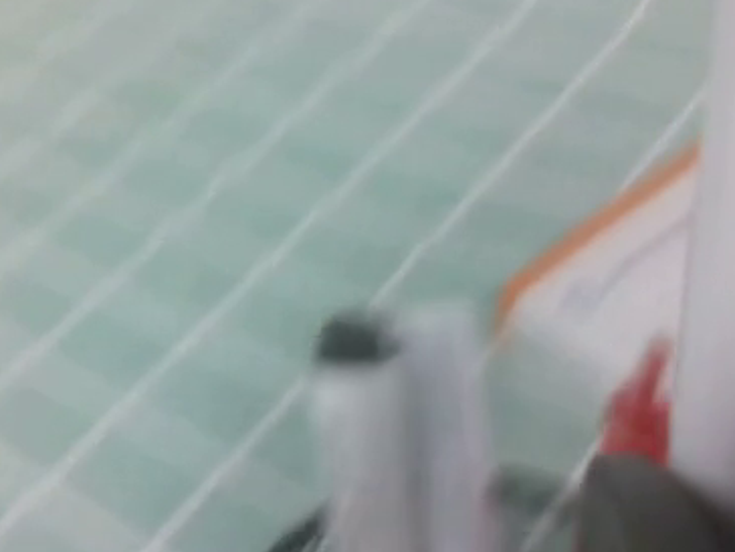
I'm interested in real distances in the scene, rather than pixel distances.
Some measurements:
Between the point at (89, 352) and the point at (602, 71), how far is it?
I get 23.9 cm.

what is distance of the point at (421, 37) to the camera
Roughly 55.3 cm.

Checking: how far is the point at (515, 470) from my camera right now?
I'd estimate 38.0 cm.

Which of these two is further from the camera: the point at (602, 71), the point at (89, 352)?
I think the point at (602, 71).

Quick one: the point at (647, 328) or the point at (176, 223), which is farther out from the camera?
I think the point at (176, 223).

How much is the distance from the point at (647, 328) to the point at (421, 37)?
It's about 20.0 cm.

